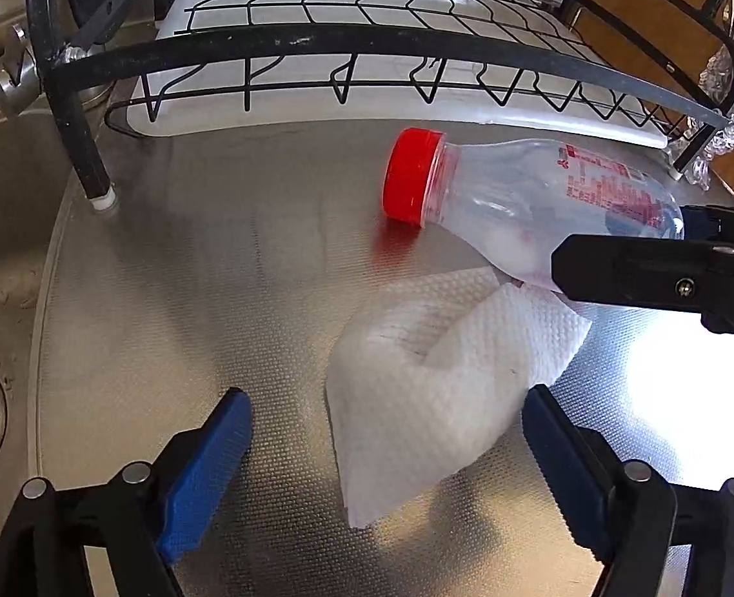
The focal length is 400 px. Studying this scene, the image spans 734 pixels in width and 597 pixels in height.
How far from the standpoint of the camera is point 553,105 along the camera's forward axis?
0.590 feet

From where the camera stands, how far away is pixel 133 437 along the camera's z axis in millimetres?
110

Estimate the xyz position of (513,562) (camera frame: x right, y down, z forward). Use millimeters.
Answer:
(48, 90, 106)

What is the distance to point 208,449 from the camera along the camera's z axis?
0.281 feet

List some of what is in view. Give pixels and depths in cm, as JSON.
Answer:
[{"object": "crumpled white paper towel", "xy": [429, 400], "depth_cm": 9.6}, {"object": "steel counter", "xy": [261, 271], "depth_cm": 14.9}, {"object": "rack", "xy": [390, 45], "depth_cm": 11.4}]

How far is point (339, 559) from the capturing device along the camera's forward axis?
10.2 cm

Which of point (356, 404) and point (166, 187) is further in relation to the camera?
point (166, 187)

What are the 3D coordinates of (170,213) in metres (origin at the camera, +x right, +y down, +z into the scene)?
(-0.086, -0.036, 0.156)

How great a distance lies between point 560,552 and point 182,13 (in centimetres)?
34.0

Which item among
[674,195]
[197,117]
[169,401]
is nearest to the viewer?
[169,401]

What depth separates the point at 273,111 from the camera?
154mm

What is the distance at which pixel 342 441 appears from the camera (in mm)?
116

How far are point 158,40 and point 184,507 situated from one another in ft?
0.413

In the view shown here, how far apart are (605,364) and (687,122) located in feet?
0.824

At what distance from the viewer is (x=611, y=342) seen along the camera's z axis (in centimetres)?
15.7

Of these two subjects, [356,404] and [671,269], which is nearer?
[671,269]

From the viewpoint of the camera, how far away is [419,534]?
0.359 feet

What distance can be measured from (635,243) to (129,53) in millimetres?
154
